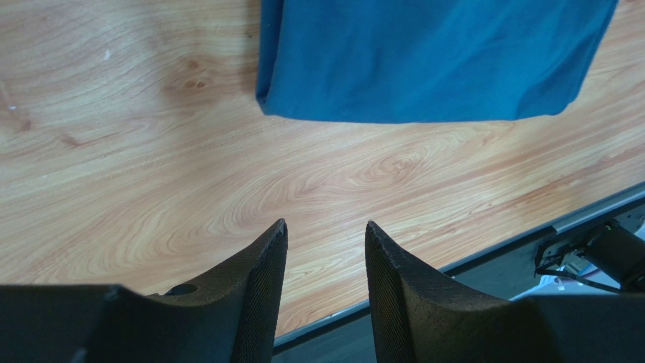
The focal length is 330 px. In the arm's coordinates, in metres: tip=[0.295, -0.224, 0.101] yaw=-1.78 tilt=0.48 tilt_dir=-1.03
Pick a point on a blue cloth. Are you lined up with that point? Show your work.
Blue cloth: pixel (370, 61)
Spot straight below the gripper: (279, 145)
Error right in the image ≈ 0.052 m
Error up in the image ≈ 0.056 m
Image right, in the arm's axes = (cos(yaw), sin(yaw)) = (cos(-1.78), sin(-1.78)) = (-0.208, -0.978)
Image up, in the arm's axes = (-sin(yaw), cos(yaw)) = (0.978, -0.208)
Move = error right · image right + error up · image up = 0.052 · (-0.208, -0.978) + 0.056 · (0.978, -0.208) = (0.044, -0.063) m
Target = tip + move = (0.295, -0.224) + (0.044, -0.063) = (0.339, -0.287) m
Distance to move = √(0.044² + (-0.063)²) = 0.077 m
Lined up (within 0.02 m)? 0.077 ≥ 0.02, so no
